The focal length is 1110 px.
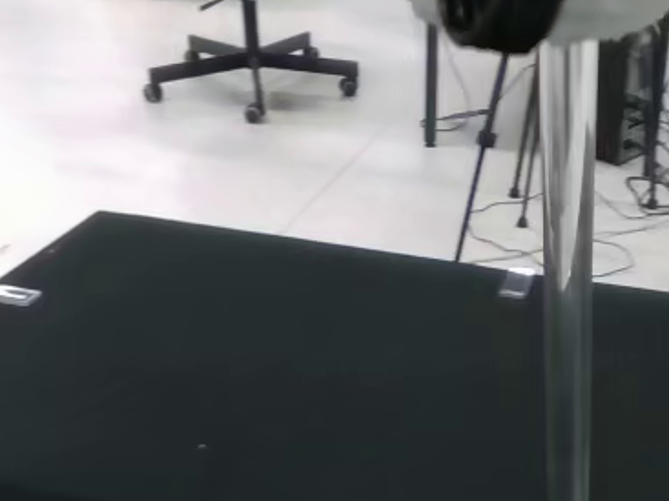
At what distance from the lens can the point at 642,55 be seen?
2971mm

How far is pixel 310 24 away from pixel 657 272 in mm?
2148

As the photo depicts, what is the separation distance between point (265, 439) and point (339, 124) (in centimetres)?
268.6

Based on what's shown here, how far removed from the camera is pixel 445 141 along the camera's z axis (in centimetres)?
312.9

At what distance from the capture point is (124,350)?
70.6cm

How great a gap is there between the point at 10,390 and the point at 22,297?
4.66 inches

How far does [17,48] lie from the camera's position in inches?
155.25

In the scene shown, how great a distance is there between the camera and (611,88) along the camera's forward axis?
294.0 centimetres

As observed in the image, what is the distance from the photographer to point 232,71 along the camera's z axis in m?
3.70

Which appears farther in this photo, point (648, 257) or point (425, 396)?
point (648, 257)

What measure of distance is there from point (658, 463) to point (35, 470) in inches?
13.03

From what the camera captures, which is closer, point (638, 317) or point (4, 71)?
point (638, 317)

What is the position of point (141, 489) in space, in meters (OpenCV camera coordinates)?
(-0.099, 0.124, 0.577)

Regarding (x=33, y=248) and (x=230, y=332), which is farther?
(x=33, y=248)

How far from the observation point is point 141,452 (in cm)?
60.7

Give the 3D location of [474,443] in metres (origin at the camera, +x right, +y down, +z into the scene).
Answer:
(0.077, 0.107, 0.606)

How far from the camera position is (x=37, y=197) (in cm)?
280.0
